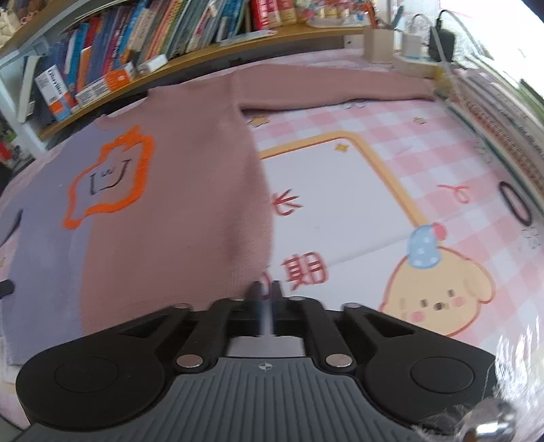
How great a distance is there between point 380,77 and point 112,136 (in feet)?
1.442

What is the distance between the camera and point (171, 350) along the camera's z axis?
6.6 cm

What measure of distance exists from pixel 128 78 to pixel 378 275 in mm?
571

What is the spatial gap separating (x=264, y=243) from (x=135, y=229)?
0.121m

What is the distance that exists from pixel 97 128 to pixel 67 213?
0.218 m

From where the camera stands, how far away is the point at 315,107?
11.35 inches

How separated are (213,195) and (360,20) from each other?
56.0 cm

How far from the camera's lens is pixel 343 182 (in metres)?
0.211

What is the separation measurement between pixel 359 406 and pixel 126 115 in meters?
0.490

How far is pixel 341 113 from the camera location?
274 millimetres

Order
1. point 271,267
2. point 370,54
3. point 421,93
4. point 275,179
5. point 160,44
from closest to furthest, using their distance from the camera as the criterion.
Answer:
1. point 271,267
2. point 275,179
3. point 421,93
4. point 370,54
5. point 160,44

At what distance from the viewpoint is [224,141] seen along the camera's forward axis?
0.249 meters

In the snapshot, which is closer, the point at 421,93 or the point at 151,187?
the point at 151,187

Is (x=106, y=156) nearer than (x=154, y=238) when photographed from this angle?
No

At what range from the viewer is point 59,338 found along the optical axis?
15.8cm

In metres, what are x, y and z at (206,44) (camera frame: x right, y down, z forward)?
(-0.129, -0.410, 0.454)

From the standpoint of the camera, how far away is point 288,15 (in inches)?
18.08

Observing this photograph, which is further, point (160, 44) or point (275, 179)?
point (160, 44)

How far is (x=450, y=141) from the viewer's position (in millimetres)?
221

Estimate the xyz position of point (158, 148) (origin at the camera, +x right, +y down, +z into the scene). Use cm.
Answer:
(-13.0, -9.8, 28.4)

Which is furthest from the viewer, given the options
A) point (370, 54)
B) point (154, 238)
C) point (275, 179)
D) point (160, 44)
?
point (160, 44)

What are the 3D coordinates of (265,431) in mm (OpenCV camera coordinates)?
(0, 37, 35)

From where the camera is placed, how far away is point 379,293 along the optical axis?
0.500ft
